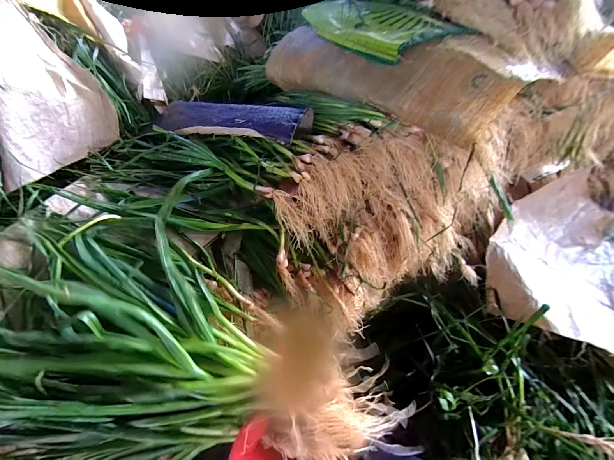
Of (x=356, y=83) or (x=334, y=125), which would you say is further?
(x=334, y=125)

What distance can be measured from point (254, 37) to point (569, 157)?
1090 millimetres

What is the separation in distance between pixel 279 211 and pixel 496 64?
0.42 meters

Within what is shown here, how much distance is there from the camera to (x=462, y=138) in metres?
0.44

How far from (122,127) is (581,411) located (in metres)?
1.30

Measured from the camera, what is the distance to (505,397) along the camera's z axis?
1.762 feet

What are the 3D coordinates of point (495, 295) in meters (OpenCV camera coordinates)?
(0.474, 0.164, 0.666)

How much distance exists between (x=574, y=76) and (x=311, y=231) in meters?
0.53

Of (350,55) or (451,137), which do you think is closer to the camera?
(451,137)

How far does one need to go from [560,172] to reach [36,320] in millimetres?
1261

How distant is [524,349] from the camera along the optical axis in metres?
0.59

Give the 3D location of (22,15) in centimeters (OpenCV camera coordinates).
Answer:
(-74.1, -55.9, 69.1)

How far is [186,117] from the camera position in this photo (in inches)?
24.89

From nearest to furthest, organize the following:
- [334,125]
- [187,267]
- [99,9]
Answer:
[187,267]
[334,125]
[99,9]

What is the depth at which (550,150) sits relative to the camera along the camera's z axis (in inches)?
27.39

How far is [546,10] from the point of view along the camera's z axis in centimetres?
45.1

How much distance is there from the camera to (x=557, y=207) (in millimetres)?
846

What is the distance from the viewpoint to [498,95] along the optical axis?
393mm

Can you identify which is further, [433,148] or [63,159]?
[63,159]

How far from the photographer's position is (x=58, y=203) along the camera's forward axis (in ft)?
1.82

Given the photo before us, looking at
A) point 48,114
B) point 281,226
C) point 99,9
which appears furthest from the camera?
point 99,9

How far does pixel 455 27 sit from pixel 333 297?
541mm

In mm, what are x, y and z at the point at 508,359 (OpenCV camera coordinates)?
(434, 279, 571)
